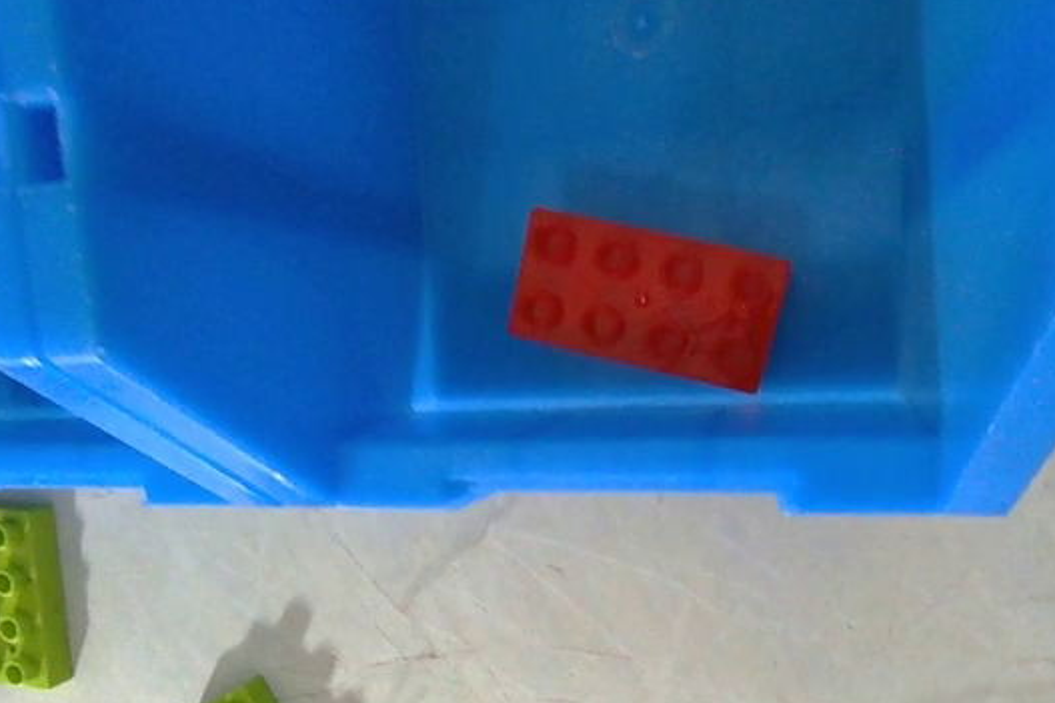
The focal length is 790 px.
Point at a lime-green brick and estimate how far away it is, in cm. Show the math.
Position in the image: (23, 633)
Edge pixels: (25, 505), (25, 685)
Apparent size = 685 - 505 = 180 px
True size ≈ 6.2 cm
Depth = focal length · true size / apparent size = 790 · 6.2 / 180 = 27.2 cm
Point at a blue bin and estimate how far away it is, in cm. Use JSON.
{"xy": [253, 207], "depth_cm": 14.8}
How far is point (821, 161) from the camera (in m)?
0.191
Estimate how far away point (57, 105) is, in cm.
11.3
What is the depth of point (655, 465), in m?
0.158
